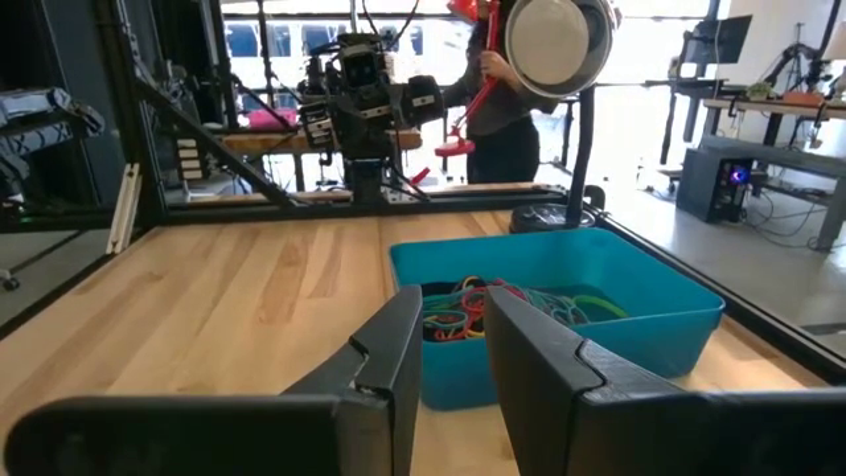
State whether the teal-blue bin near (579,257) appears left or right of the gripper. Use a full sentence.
Horizontally, the teal-blue bin near (579,257) is offset from the gripper to the right.

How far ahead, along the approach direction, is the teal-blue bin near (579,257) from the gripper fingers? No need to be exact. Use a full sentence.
The remaining forward travel before the fingers are even with the teal-blue bin near (579,257) is 37 centimetres.

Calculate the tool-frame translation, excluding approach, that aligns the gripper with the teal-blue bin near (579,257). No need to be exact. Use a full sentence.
To line the gripper up with the teal-blue bin near (579,257) in its own frame, it should move 18 centimetres to the right and 14 centimetres down.

